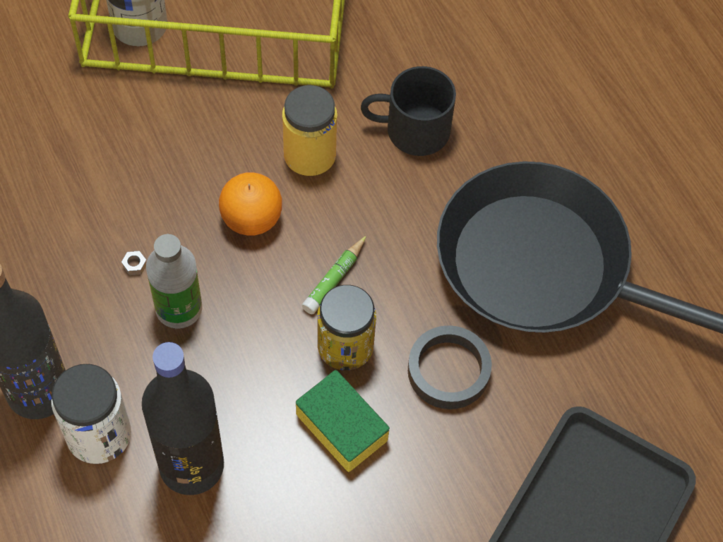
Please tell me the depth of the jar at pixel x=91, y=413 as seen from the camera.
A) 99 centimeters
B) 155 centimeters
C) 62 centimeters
B
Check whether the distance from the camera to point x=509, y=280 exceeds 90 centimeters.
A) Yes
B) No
A
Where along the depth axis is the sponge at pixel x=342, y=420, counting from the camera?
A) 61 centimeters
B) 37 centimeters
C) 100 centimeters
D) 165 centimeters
D
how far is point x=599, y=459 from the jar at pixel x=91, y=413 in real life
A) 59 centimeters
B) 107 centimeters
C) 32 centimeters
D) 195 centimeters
A
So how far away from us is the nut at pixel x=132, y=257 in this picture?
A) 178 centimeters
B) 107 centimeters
A
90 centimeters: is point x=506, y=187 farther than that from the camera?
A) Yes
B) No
A
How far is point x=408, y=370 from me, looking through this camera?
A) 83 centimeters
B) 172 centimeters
B
